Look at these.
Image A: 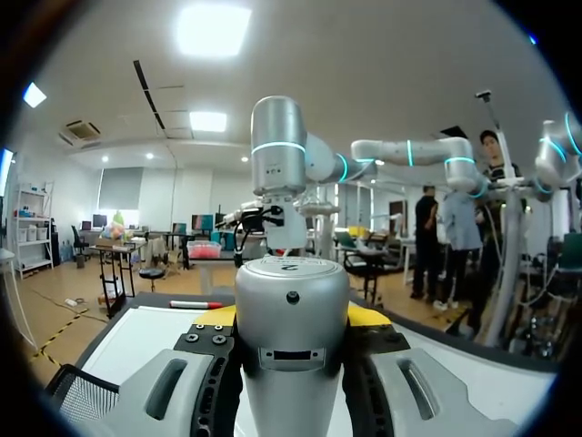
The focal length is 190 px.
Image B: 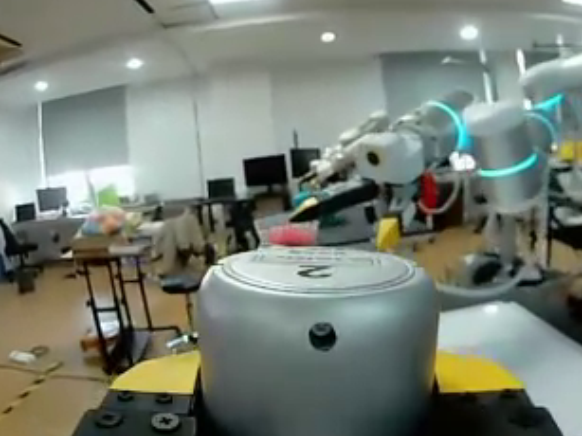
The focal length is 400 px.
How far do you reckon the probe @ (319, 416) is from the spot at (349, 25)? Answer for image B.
14.8 feet
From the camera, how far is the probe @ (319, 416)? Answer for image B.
0.2 feet
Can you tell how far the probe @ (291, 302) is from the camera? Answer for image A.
0.2 feet
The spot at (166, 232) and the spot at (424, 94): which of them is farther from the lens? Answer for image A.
The spot at (166, 232)
